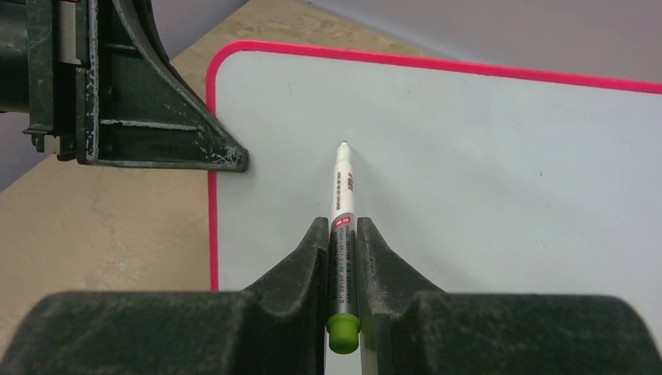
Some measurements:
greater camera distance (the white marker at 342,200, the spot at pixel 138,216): The spot at pixel 138,216
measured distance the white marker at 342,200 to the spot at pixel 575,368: 5.4 inches
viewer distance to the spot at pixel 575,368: 1.1 inches
